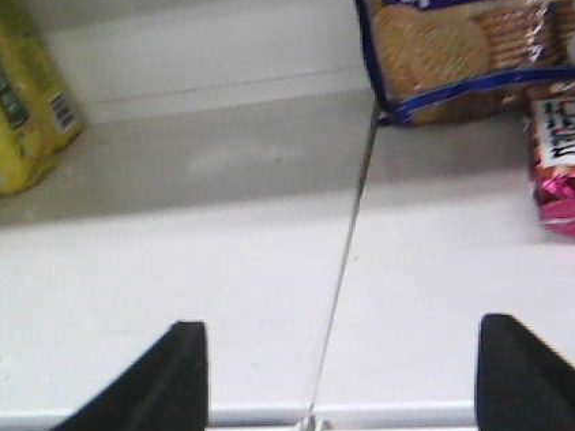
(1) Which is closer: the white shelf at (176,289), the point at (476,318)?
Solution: point at (476,318)
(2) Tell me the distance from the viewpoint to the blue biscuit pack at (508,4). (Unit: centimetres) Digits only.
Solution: 39.7
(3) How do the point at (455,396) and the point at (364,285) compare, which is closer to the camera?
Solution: point at (455,396)
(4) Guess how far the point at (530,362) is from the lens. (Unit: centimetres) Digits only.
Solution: 9.7
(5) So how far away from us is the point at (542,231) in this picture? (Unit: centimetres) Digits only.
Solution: 31.6
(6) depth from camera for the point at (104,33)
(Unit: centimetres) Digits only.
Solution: 58.3
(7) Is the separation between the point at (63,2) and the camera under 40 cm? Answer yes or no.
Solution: no
